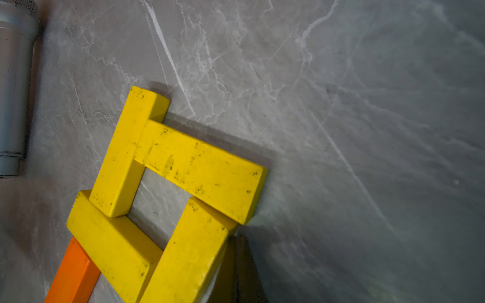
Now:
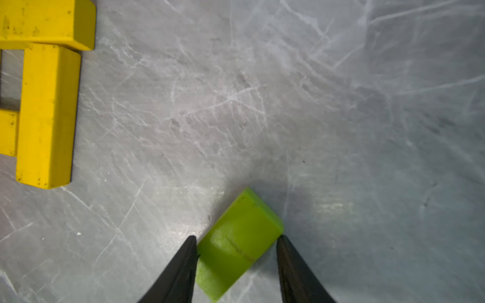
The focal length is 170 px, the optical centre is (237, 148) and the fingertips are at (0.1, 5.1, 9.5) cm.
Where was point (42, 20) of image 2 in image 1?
[212, 182]
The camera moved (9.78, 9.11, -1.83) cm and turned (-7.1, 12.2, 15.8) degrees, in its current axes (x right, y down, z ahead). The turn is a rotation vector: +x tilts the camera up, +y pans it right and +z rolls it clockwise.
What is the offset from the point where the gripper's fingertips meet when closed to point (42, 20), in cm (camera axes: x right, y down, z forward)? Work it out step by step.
In image 1: (212, 182)
Lens distortion: small
Corrected for the turn = (212, 182) rotated by (7.1, -12.2, -15.8) degrees = (182, 173)
Shift in y = 173 - 20 = 153 px
Pixels from centre = 173 - 148 = 25 px
Depth = (focal length * move down - pixels from centre * move ahead) / shift = (170 * 9.11 - 25 * (-1.83)) / 153 = (1548.7 - (-45.75)) / 153 = 1594.45 / 153 = 10.4 cm
Right of the camera ≈ -12.0 cm
Down from the camera ≈ -7.3 cm
From the fingertips = (right, down, depth) - fingertips = (-12.0, -7.3, 10.4) - (0.1, 5.1, 9.5) = (-12.1, -12.4, 0.9) cm
Between the fingers? no
